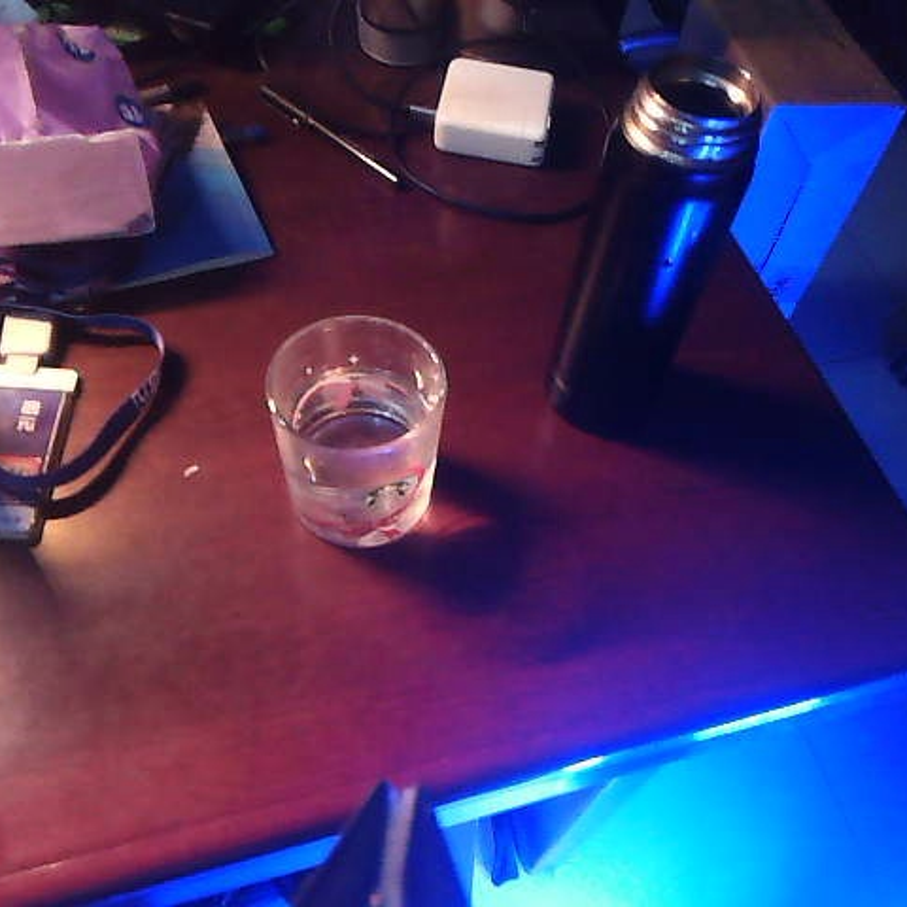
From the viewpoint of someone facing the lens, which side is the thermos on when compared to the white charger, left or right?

left

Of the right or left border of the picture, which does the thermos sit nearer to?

right

